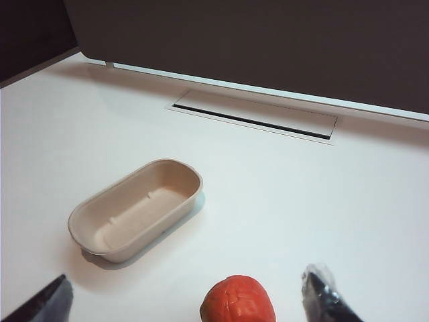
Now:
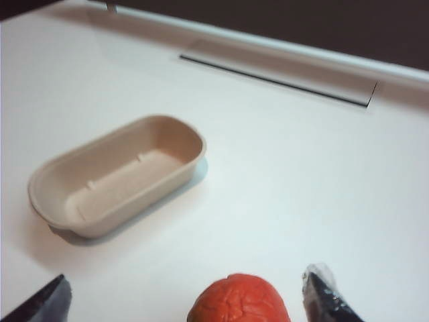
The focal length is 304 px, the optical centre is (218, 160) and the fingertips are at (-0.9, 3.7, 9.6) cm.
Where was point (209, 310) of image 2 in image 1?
[215, 300]
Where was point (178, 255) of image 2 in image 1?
[188, 270]
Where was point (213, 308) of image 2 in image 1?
[217, 298]
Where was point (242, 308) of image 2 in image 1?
[237, 295]
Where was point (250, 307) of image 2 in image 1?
[243, 294]
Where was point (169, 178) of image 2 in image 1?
[176, 209]
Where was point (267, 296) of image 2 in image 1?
[253, 287]
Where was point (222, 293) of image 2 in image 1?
[223, 288]
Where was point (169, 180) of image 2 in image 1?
[176, 211]
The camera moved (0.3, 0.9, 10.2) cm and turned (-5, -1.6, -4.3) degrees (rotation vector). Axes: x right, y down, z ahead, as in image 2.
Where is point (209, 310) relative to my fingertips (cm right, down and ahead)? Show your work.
Match in image 1: (215, 300)
Lens distortion: small
With the camera's turn undone = (215, 300) rotated by (5, 1.6, 4.3) degrees = (214, 269)
Shift in y = 269 − 310 = -41 px
Pixels from centre = 269 − 160 = 109 px
Depth = (focal length × move down − pixels from centre × move ahead) ÷ shift = (304 × 0.9 − 109 × 10.2) ÷ (-41) = (273.6 − 1111.8) ÷ (-41) = -838.2 ÷ (-41) = 20.4 cm
Right of the camera = (x − centre x) × depth ÷ focal length = (209 − 218) × 20.4 ÷ 304 = -0.6 cm
Down from the camera = (y − centre y) × depth ÷ focal length = (310 − 160) × 20.4 ÷ 304 = 10.1 cm
Offset = (right, down, depth) − fingertips = (-0.6, 10.1, 20.4) − (-0.9, 3.7, 9.6) = (0.3, 6.4, 10.8) cm
Would closing now pinch that exact spot? no
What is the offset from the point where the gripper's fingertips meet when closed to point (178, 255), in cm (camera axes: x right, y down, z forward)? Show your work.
Match in image 1: (188, 270)
Lens distortion: small
With the camera's turn undone = (188, 270) rotated by (5, 1.6, 4.3) degrees = (190, 238)
Shift in y = 238 − 255 = -17 px
Pixels from centre = 238 − 160 = 78 px
Depth = (focal length × move down − pixels from centre × move ahead) ÷ shift = (304 × 0.9 − 78 × 10.2) ÷ (-17) = (273.6 − 795.6) ÷ (-17) = -522 ÷ (-17) = 30.7 cm
Right of the camera = (x − centre x) × depth ÷ focal length = (178 − 218) × 30.7 ÷ 304 = -4.0 cm
Down from the camera = (y − centre y) × depth ÷ focal length = (255 − 160) × 30.7 ÷ 304 = 9.6 cm
Offset = (right, down, depth) − fingertips = (-4.0, 9.6, 30.7) − (-0.9, 3.7, 9.6) = (-3.1, 5.9, 21.1) cm
Would closing now pinch that exact spot? no
